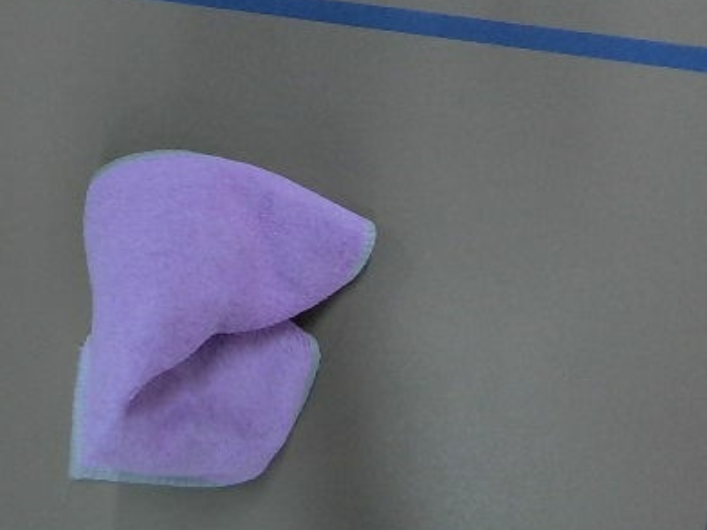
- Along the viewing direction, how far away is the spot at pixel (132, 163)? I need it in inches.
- Close to 13 in.
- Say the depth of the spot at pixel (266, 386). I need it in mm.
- Depth: 354 mm.
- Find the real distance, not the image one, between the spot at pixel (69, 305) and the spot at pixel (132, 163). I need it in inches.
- It's about 3 in.
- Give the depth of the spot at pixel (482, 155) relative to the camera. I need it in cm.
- Its depth is about 36 cm.
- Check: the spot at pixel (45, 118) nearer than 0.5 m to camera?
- yep
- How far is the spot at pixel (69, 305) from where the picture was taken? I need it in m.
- Around 0.38 m.
